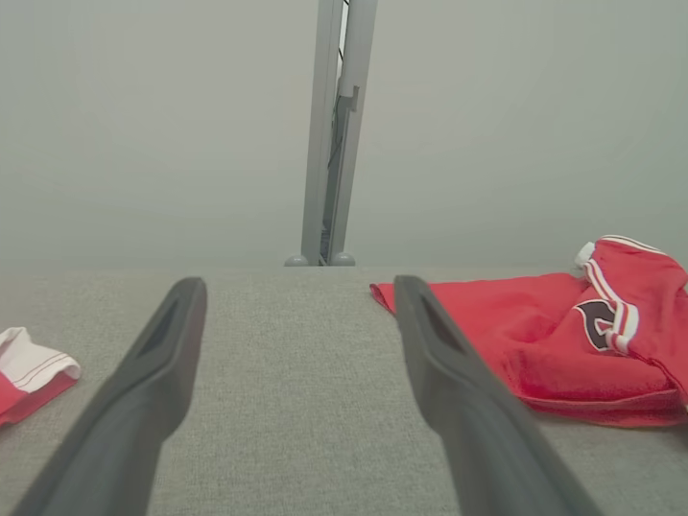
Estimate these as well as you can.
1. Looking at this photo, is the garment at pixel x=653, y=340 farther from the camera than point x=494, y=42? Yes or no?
No.
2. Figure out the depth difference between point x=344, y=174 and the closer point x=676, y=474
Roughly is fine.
Roughly 0.46 m.
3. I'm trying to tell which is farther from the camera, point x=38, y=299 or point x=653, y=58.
Point x=653, y=58.
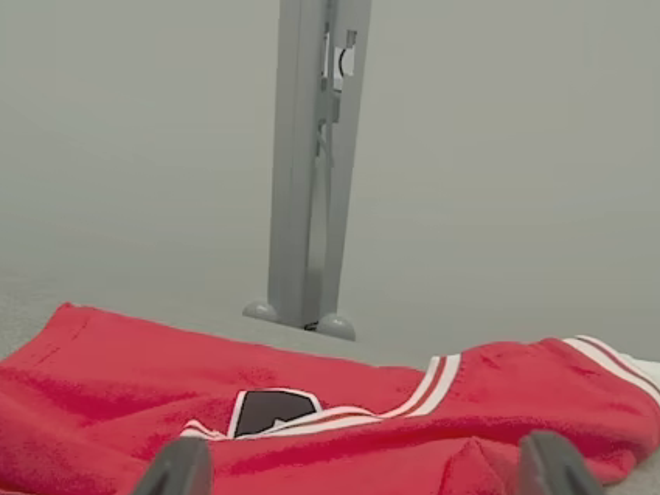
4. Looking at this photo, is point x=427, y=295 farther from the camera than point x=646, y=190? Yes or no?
Yes.
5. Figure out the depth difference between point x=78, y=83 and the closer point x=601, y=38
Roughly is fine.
Roughly 0.16 m.
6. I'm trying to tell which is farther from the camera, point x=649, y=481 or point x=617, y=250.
Point x=617, y=250.
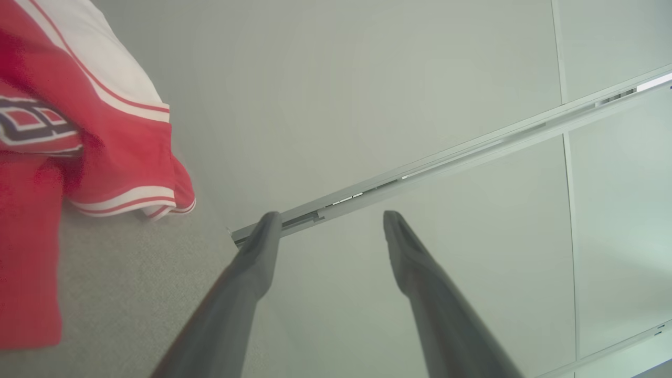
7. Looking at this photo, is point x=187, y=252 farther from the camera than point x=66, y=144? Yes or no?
Yes.
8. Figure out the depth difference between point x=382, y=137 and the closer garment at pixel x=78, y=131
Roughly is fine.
Roughly 0.51 m.
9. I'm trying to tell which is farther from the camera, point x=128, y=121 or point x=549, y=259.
Point x=549, y=259.
